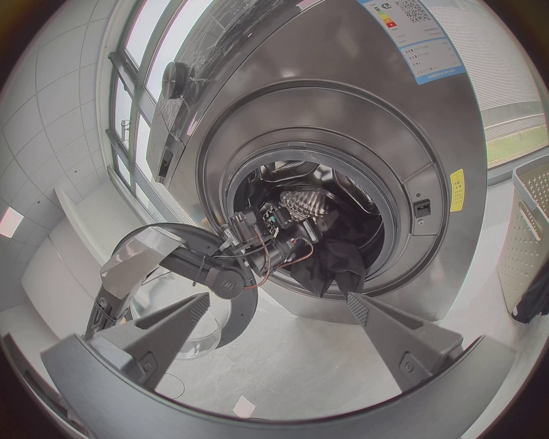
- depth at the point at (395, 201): 6.0 inches
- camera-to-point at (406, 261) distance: 7.6 inches
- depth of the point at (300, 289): 15.8 inches
